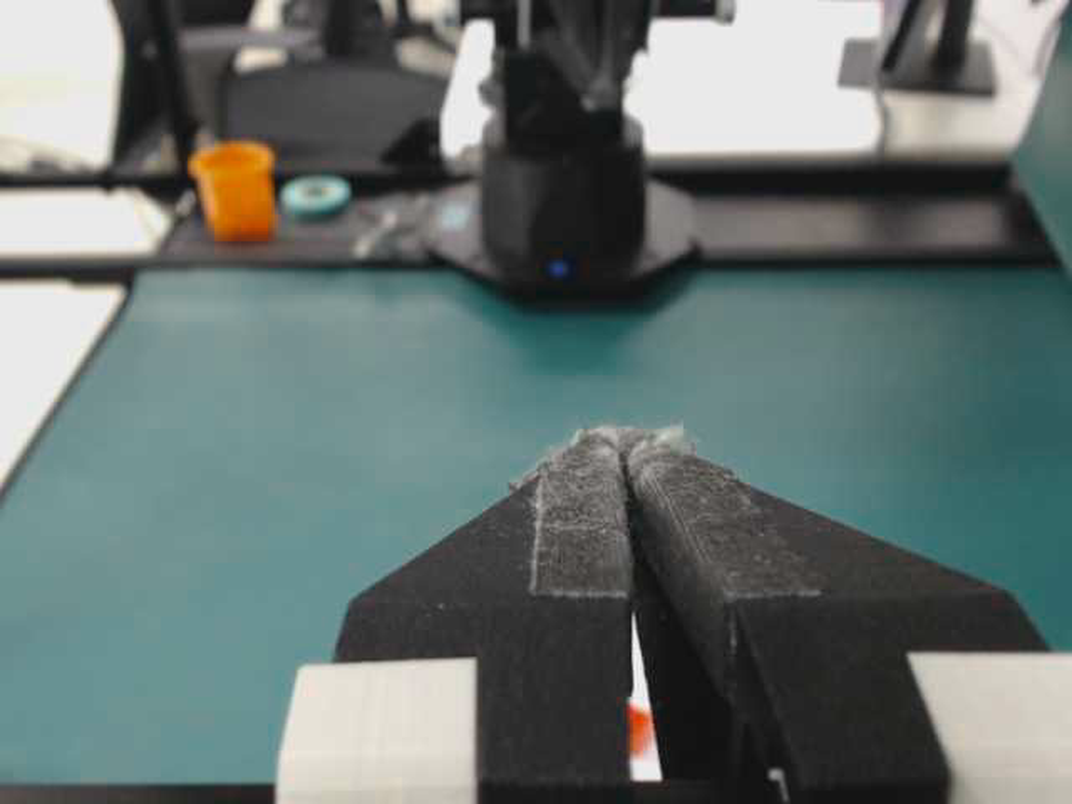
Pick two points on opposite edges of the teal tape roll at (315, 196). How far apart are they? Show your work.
Real size ≈ 5.6 cm
Opposite edges: (282, 197), (350, 197)
Size in the image = 350 − 282 = 68 px
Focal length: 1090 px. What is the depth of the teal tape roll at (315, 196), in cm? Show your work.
Depth = focal length × real size / size in the image = 1090 × 5.6 / 68 = 89.8 cm
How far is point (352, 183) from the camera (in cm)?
94.0
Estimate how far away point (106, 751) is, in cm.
44.9
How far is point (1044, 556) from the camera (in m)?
0.559
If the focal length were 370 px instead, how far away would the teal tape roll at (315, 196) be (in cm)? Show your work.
Depth = focal length × real size / size in the image = 370 × 5.6 / 68 = 30.5 cm
